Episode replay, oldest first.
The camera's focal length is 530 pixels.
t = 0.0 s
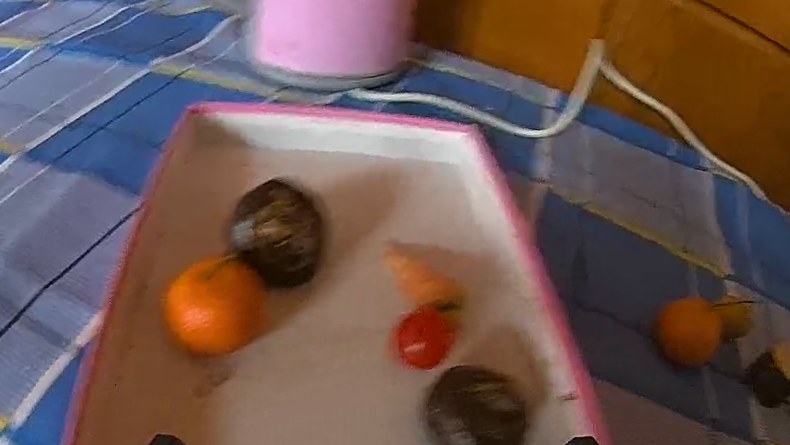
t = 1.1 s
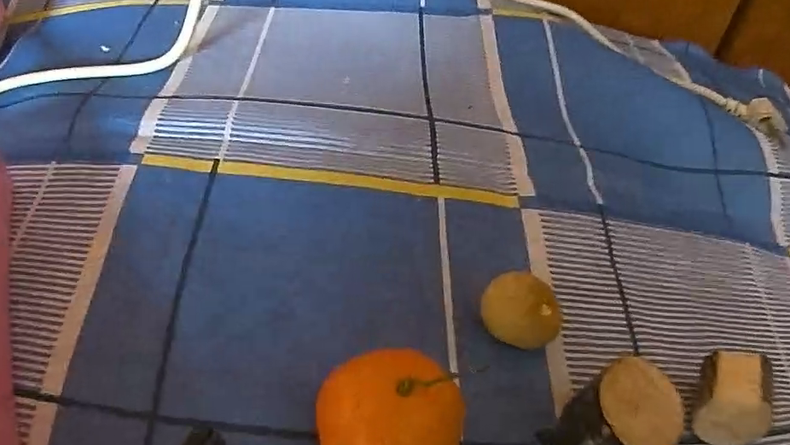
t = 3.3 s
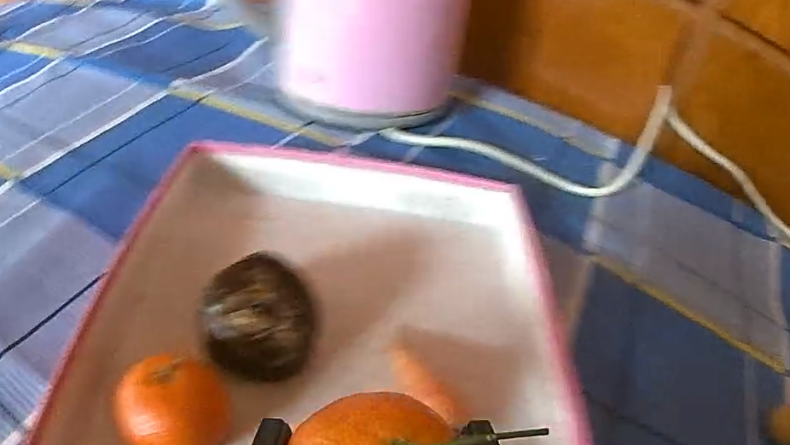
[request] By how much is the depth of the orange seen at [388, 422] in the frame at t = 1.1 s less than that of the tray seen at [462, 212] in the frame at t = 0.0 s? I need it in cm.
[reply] 18.4 centimeters.
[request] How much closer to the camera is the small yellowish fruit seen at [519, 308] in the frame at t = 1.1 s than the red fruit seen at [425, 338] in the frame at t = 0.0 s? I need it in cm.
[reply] 4.4 centimeters.
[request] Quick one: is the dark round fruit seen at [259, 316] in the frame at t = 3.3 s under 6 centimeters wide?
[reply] Yes.
